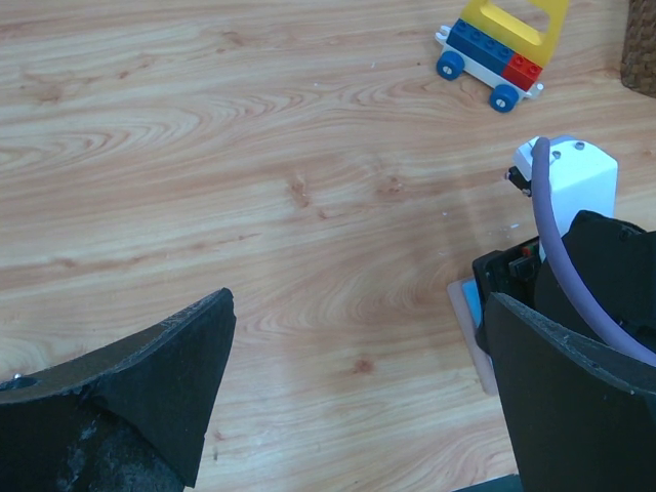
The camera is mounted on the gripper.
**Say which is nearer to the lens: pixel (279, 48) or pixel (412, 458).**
pixel (412, 458)

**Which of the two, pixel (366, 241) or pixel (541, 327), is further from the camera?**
pixel (366, 241)

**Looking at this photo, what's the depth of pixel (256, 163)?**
roughly 42.8 centimetres

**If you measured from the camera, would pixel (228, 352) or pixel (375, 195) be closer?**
pixel (228, 352)

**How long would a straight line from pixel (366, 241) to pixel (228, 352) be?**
roughly 27.5 centimetres

